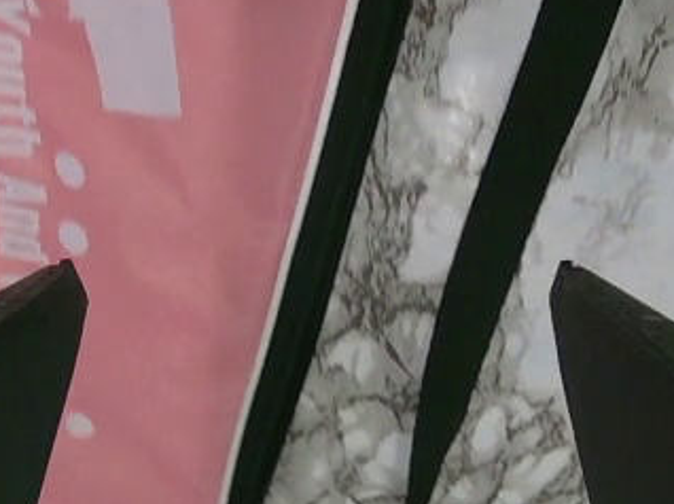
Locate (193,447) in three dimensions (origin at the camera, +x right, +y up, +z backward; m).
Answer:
(-0.049, -0.067, -0.294)

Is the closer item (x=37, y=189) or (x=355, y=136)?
(x=355, y=136)

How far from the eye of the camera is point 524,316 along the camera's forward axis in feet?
0.825

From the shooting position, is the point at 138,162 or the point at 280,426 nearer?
the point at 138,162

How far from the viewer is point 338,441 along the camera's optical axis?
29.6 centimetres

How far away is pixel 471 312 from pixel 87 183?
4.83 inches

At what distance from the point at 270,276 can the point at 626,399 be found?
0.498 feet

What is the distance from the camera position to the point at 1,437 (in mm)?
120

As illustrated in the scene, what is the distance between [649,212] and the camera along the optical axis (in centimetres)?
22.5

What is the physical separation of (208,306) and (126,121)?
0.208 ft

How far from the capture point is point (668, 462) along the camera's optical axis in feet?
0.320

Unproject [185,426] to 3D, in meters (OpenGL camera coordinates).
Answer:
(-0.052, -0.059, -0.290)

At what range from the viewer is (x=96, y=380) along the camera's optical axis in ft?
0.955

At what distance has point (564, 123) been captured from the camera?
21.7cm

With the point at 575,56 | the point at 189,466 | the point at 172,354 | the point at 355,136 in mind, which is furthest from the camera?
the point at 189,466

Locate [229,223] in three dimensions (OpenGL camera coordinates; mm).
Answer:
(-31, 9, -245)

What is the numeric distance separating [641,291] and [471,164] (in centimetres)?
6.2

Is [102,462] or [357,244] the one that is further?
[102,462]

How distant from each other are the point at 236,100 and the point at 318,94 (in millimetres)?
24

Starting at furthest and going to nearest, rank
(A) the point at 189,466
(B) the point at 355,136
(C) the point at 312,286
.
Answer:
(A) the point at 189,466, (C) the point at 312,286, (B) the point at 355,136

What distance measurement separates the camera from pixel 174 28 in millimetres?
219

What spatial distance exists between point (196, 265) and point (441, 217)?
0.076 meters

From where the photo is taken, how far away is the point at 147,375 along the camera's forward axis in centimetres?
28.4
